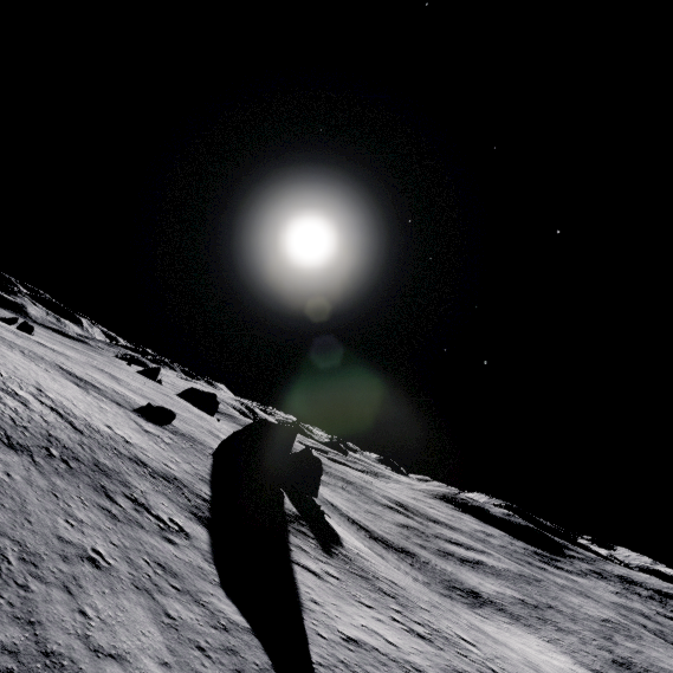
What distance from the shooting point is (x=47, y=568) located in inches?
391

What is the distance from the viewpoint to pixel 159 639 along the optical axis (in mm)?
10316

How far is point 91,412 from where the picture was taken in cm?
2532

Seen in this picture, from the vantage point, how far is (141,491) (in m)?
18.2

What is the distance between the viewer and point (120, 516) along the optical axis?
14.9 meters

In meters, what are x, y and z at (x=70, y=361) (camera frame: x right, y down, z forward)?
(-32.66, 3.09, 45.07)

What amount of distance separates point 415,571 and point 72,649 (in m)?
73.6

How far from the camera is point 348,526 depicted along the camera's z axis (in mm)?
67225

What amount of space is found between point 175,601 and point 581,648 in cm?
8606

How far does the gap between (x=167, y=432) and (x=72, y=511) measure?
878 inches

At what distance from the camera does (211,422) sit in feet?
225

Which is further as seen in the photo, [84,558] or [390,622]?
[390,622]

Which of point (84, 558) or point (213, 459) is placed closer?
point (84, 558)

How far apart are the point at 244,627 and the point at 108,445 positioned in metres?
13.1

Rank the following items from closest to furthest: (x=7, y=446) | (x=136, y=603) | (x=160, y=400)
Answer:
(x=136, y=603) < (x=7, y=446) < (x=160, y=400)

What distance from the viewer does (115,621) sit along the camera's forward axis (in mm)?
9836

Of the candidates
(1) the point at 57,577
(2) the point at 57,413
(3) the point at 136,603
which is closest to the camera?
(1) the point at 57,577

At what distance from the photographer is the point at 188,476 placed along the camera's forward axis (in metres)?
25.5

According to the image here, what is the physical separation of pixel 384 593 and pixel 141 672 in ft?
65.4

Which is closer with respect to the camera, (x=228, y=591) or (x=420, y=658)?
(x=228, y=591)

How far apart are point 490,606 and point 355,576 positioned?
62047 mm

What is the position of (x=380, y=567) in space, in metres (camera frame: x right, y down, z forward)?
(3.57, 19.35, 32.36)

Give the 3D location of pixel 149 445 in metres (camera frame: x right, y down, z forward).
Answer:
(-13.38, 7.78, 26.62)
